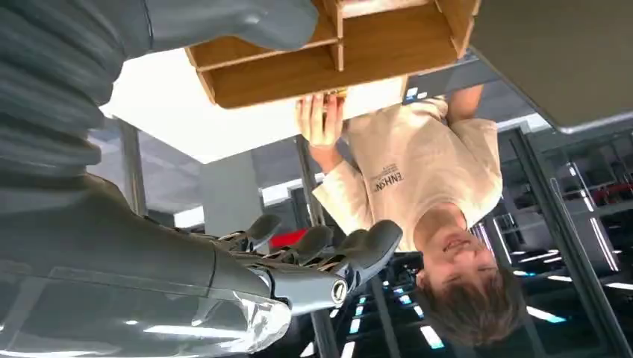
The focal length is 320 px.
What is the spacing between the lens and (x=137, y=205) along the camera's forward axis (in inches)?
57.18

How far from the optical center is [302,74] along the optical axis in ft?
0.84

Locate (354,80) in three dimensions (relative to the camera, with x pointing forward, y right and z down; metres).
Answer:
(0.256, 0.029, -0.080)

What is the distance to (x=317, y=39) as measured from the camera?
228 millimetres

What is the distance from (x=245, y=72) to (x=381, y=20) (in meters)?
0.12

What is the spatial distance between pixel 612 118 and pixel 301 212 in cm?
392.7

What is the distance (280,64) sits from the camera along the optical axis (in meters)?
0.26

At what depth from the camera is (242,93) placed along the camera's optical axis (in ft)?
0.81

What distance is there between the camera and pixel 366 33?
0.27m

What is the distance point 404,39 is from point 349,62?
53mm

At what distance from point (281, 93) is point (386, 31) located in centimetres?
10.7

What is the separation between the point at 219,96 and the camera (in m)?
0.24

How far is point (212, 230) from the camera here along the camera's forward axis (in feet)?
3.67

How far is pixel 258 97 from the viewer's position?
0.812ft

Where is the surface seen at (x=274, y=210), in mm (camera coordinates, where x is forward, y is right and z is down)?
(4189, -553, 379)

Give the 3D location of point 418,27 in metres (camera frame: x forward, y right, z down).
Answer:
(0.274, 0.087, -0.132)
